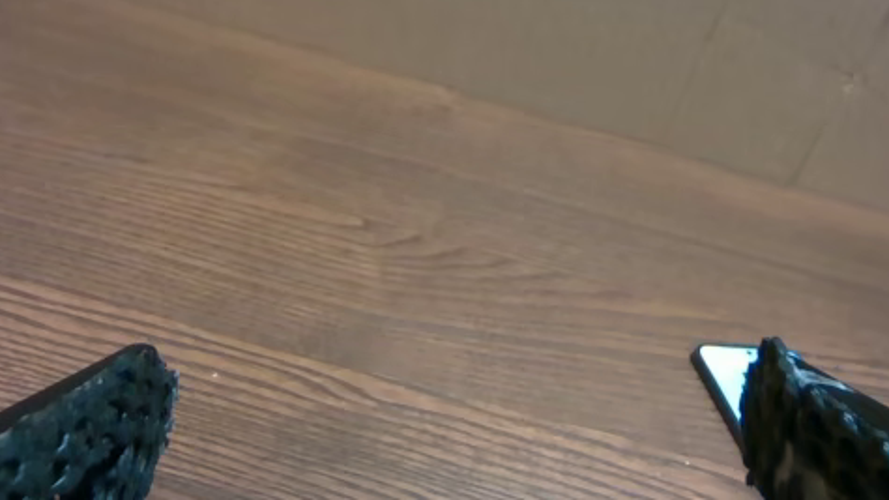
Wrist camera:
**Question:** Q: how far are the fingertips from the phone at (719, 360)?
**Answer:** The fingertips are 32 cm from the phone at (719, 360).

